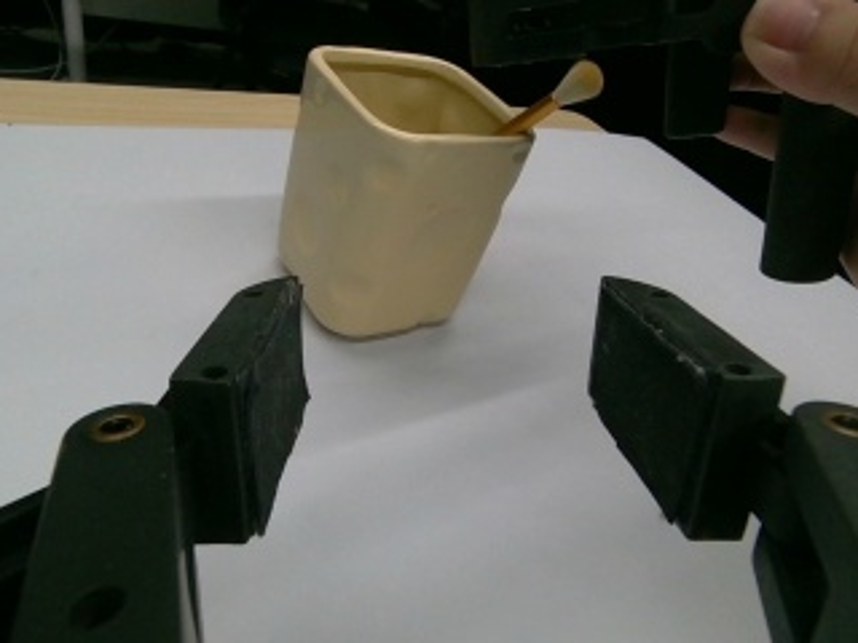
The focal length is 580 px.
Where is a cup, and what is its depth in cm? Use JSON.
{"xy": [403, 172], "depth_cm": 21.8}
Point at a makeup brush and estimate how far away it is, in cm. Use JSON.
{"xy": [580, 87], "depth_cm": 21.5}
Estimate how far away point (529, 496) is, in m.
0.246
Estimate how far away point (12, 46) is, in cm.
165.2
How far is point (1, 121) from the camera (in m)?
0.369
